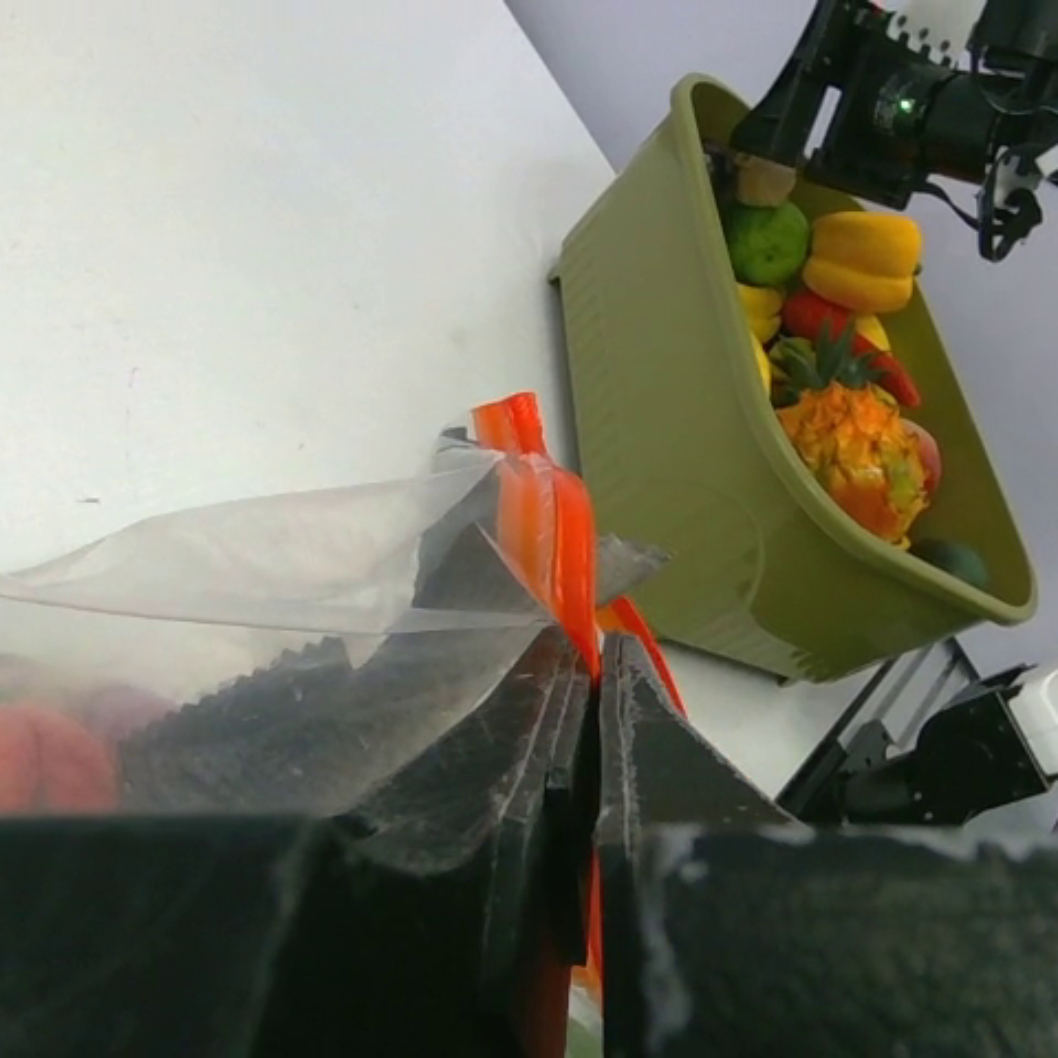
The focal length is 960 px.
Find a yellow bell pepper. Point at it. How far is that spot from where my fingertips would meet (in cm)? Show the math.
Where the fingertips would meet: pixel (599, 646), depth ≈ 14.9 cm
Yellow bell pepper: pixel (862, 254), depth ≈ 69.7 cm
Forward = object depth - fingertip depth = 69.7 - 14.9 = 54.8 cm
Right of the fingertips ≈ 17.5 cm
Down from the fingertips ≈ -22.5 cm
Straight-line distance = sqrt(forward^2 + right^2 + down^2) = sqrt(54.8^2 + 17.5^2 + (-22.5)^2) = 61.8 cm
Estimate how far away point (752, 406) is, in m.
0.461
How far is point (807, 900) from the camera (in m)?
0.032
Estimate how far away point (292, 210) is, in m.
0.546
